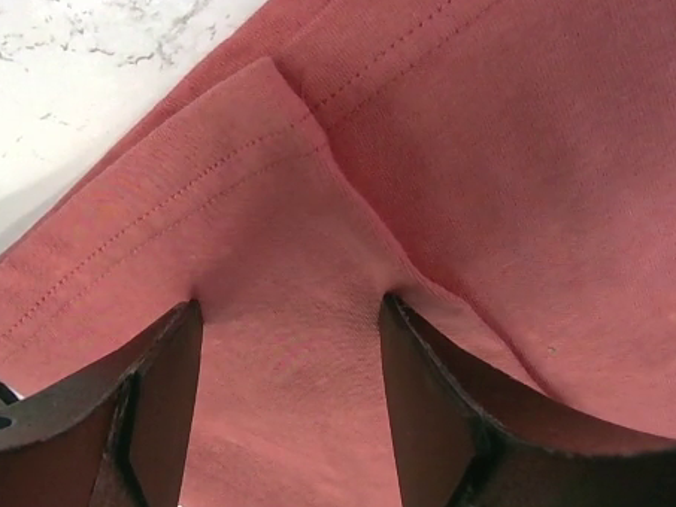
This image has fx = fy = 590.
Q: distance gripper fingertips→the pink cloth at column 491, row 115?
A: 68 millimetres, roughly.
